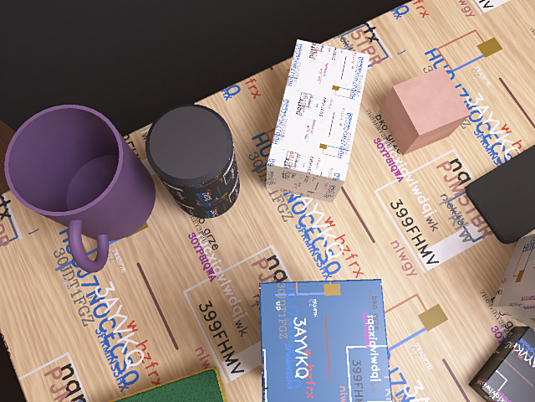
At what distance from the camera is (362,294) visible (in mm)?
258

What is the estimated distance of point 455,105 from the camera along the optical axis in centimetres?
43.3

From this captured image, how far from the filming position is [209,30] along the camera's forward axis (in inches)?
32.21

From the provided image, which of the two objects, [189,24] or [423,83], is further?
[189,24]

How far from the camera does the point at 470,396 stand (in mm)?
421

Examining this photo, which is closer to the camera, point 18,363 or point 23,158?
point 23,158

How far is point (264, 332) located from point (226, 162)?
5.59 inches

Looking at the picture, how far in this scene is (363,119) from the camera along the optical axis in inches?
19.18

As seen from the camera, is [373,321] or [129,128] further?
[129,128]

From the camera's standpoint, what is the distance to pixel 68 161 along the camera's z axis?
442 mm

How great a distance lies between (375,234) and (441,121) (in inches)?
4.78

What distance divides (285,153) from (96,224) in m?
0.169

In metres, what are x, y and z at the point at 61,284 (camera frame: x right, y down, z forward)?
(-0.195, 0.079, 0.442)

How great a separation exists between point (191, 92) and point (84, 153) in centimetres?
55.8

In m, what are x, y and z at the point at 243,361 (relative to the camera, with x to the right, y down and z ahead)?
(-0.022, 0.146, 0.426)

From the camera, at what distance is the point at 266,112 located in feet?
1.601

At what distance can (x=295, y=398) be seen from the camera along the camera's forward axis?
9.63 inches

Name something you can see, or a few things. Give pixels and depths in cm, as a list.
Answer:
- block [423, 110]: 43.1 cm
- box [323, 342]: 25.2 cm
